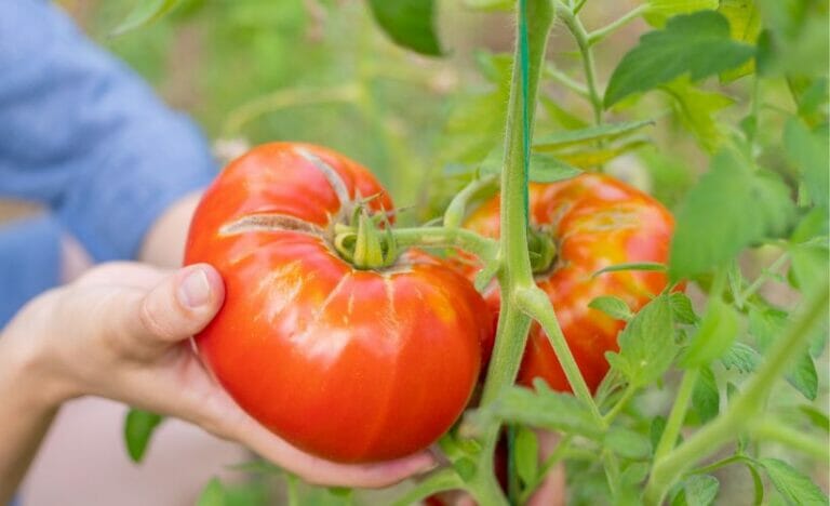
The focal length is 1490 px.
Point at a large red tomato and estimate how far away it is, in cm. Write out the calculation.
Pixel: (329, 311)
Opposite edges: (225, 169), (428, 443)
Span in the image = √((428 − 225)² + (443 − 169)²) = 341 px
Physical span ≈ 12.1 cm
Distance from the camera = focal length × physical span ÷ span in the image = 1490 × 12.1 ÷ 341 = 52.9 cm
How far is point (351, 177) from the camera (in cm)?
58.9
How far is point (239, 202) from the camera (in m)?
0.556
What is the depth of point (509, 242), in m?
0.499
